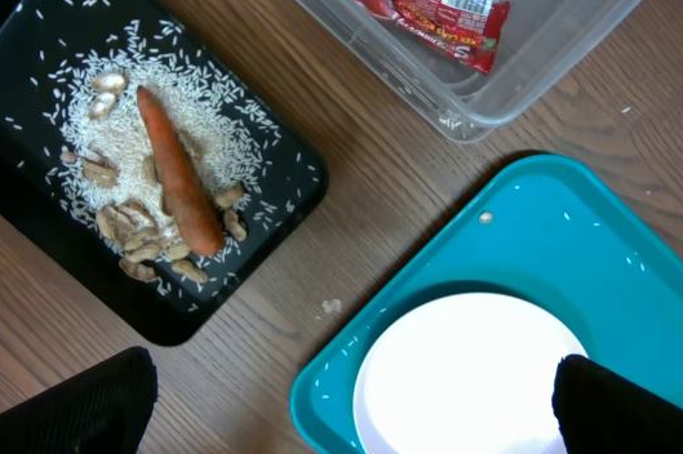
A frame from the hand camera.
Could a parallel gripper set to 0.4 inches close around the carrot stick?
no
The carrot stick, length end to end, in inches? Roughly is fine. Answer in a sentence.
That's around 5 inches.
